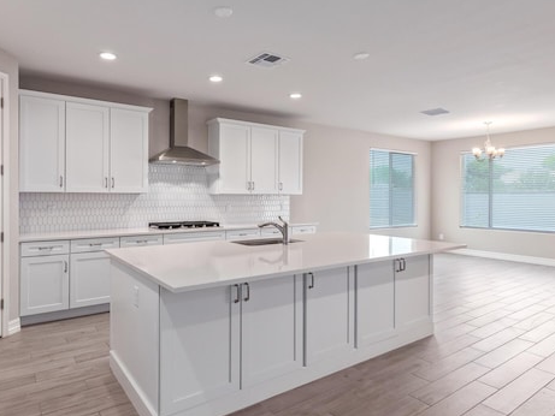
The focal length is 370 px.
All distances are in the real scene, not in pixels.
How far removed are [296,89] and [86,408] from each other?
3.96m

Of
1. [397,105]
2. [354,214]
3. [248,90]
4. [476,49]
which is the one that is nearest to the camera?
[476,49]

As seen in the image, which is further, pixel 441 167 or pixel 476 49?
pixel 441 167

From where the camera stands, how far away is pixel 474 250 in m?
8.78

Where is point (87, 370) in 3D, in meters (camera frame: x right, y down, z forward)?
(-1.42, 1.22, 2.68)

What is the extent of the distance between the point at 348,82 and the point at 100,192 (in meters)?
3.23

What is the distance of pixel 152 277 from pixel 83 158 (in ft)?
9.09

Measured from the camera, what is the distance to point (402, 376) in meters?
2.86

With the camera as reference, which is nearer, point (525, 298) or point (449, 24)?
point (449, 24)

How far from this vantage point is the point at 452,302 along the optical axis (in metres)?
4.92

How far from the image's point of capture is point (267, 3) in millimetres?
2535

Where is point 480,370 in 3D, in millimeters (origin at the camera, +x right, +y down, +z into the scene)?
(1492, 1209, 3024)

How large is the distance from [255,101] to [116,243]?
2.74 m

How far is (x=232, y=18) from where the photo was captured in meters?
2.74

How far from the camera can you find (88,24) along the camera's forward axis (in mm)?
2729

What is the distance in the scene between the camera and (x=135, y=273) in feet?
7.37

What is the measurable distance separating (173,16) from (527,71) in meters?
3.72

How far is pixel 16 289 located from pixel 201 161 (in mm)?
2569

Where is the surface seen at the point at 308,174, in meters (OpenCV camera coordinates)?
(0.54, -0.62, 6.93)

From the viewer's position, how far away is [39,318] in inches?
142

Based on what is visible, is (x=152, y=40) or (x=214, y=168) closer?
(x=152, y=40)

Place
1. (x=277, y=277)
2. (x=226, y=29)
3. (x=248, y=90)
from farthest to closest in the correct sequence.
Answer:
(x=248, y=90) → (x=226, y=29) → (x=277, y=277)

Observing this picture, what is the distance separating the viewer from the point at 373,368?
117 inches
